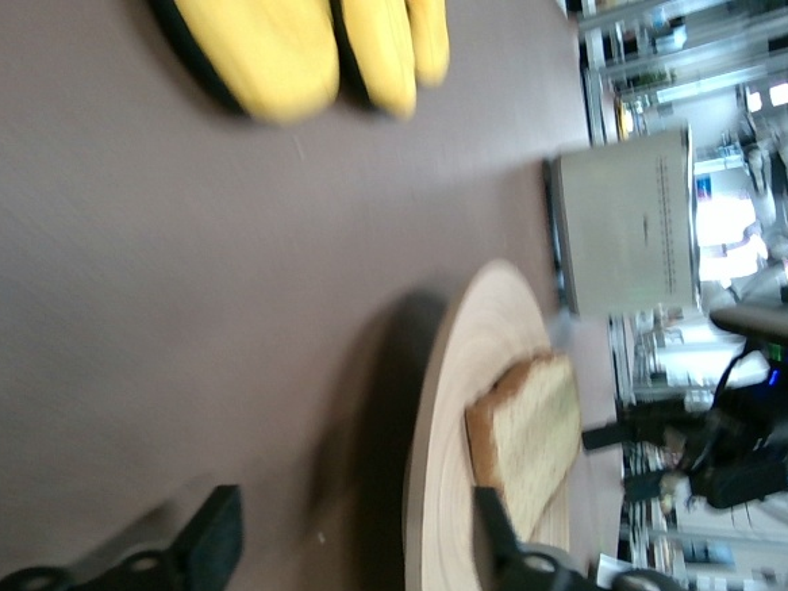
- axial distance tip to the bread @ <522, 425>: 0.187 meters
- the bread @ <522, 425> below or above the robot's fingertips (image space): Above
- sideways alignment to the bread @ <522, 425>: Right by 0.099 meters
